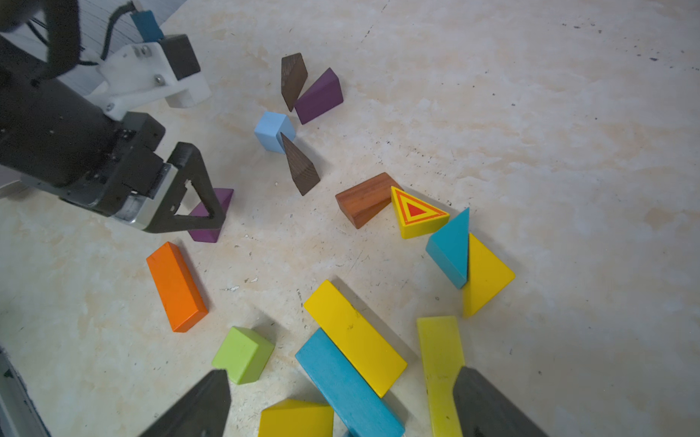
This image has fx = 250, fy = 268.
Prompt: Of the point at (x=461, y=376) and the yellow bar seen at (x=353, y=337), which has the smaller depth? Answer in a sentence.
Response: Comparing the point at (x=461, y=376) with the yellow bar seen at (x=353, y=337), the nearer to the camera is the point at (x=461, y=376).

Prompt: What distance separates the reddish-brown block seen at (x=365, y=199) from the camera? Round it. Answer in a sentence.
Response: Along the camera's viewing axis, the reddish-brown block seen at (x=365, y=199) is 9 inches out.

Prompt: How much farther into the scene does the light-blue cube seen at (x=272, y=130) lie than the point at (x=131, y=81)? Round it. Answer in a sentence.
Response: In this image, the light-blue cube seen at (x=272, y=130) is behind the point at (x=131, y=81) by roughly 4 inches.

